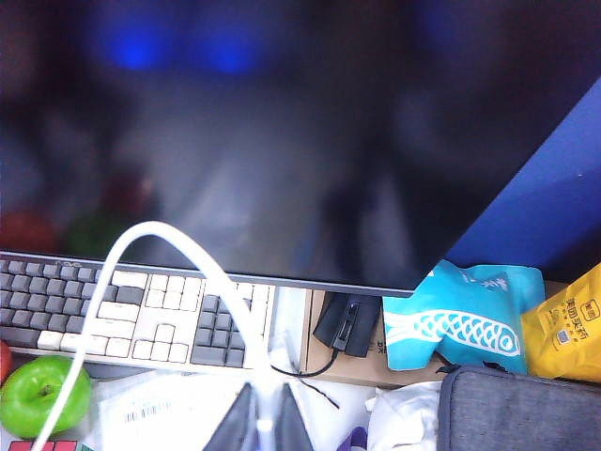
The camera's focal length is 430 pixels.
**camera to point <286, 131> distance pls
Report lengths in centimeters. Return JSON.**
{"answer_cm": 22.9}

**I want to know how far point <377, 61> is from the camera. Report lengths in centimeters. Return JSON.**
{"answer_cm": 19.2}

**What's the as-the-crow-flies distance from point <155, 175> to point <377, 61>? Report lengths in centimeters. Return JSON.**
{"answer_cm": 15.1}

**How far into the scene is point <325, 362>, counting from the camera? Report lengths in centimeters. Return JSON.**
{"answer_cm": 50.5}

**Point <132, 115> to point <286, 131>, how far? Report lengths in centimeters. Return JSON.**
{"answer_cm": 8.0}

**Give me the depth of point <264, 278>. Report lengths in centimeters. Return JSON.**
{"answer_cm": 38.1}

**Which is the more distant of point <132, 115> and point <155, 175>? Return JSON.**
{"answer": "point <155, 175>"}

